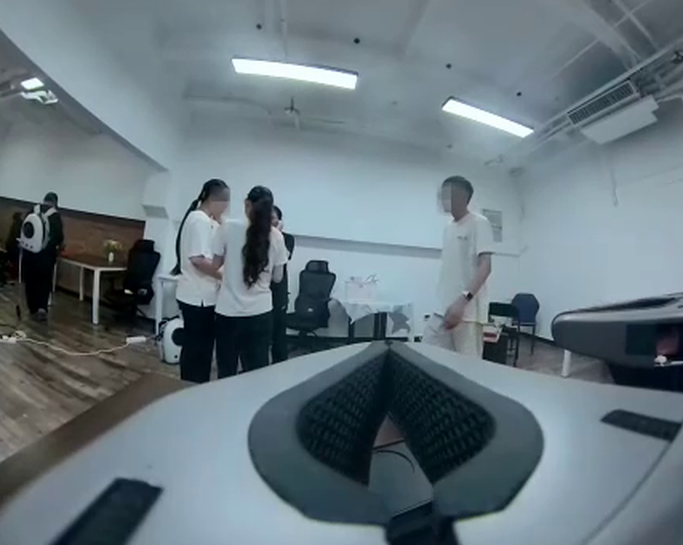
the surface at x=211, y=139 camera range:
11 ft
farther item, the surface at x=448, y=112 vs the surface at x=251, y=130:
the surface at x=251, y=130
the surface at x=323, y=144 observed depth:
11 ft
